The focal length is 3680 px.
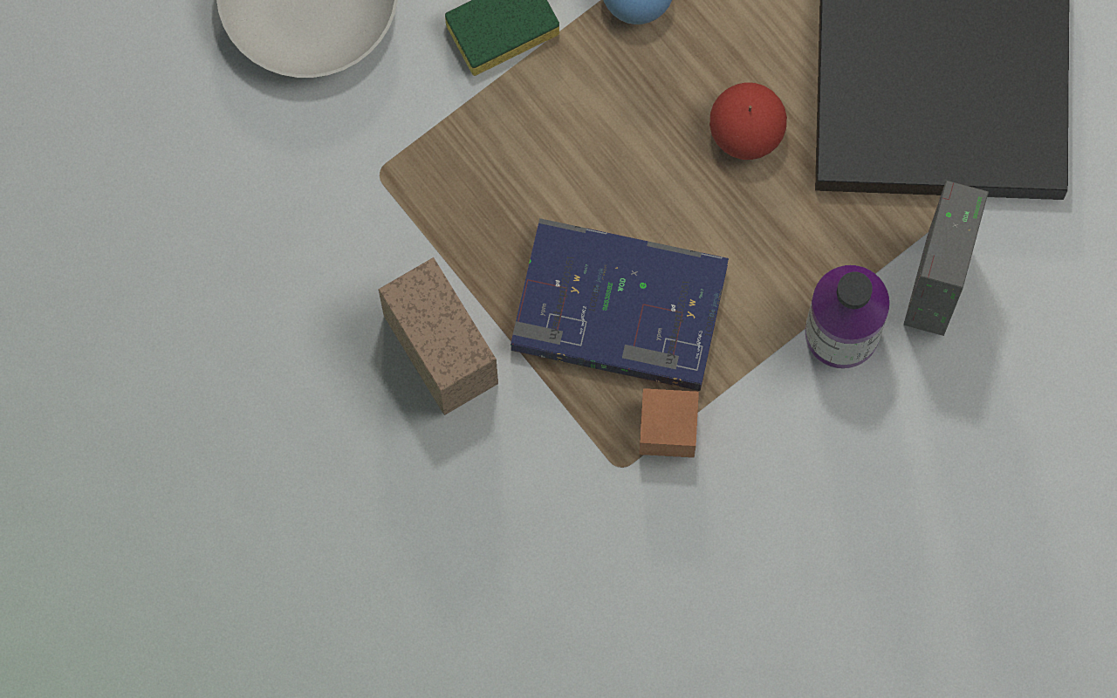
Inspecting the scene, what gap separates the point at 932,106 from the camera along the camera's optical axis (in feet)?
10.938

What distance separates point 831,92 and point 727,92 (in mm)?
97

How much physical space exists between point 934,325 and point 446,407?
0.442 m

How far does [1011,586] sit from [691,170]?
476mm

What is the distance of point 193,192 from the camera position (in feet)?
10.995

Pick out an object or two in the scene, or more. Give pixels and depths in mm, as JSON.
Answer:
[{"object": "block", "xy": [668, 422], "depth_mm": 3247}]

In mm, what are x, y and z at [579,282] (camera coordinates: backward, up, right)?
(-3302, 60, 18)

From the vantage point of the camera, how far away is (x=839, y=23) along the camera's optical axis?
3.353 m

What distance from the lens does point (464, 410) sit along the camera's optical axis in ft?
10.831

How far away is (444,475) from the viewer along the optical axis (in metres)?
3.287

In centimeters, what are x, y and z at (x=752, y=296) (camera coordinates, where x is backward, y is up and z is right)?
(-332.5, 4.8, 17.5)

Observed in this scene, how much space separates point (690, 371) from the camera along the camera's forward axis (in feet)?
10.769

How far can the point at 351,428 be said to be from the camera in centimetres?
329.8

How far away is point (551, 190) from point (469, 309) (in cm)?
13.4

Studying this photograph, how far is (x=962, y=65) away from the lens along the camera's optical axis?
10.968 feet
